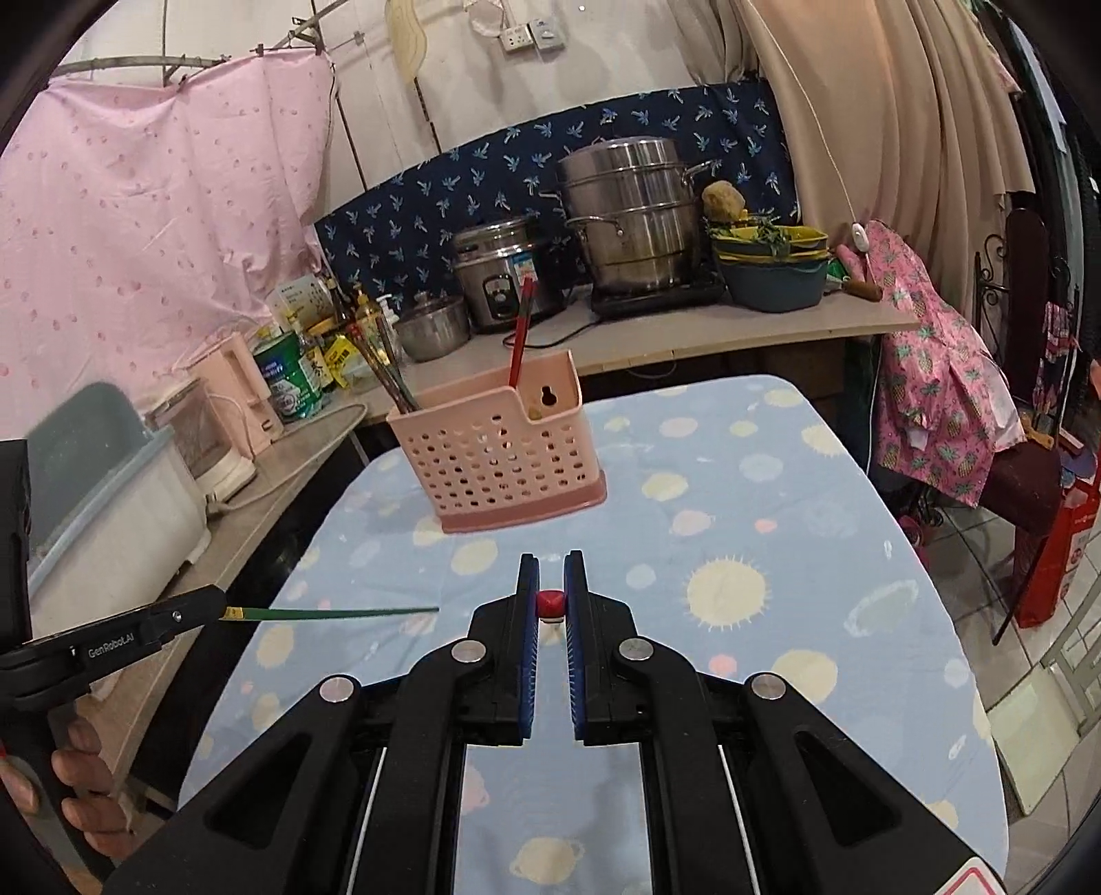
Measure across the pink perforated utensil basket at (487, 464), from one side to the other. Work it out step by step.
Real size ≈ 15.7 cm
Opposite edges: (476, 375), (518, 523)
Size in pixels = √((518 - 476)² + (523 - 375)²) = 154 px
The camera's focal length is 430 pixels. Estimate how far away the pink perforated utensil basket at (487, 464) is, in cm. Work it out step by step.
Distance = focal length · real size / size in pixels = 430 · 15.7 / 154 = 43.8 cm
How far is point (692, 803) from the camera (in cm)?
4.0
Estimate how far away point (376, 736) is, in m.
0.06
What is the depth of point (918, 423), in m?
0.62
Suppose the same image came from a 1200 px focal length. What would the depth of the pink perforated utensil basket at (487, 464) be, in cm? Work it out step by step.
Distance = focal length · real size / size in pixels = 1200 · 15.7 / 154 = 122.3 cm
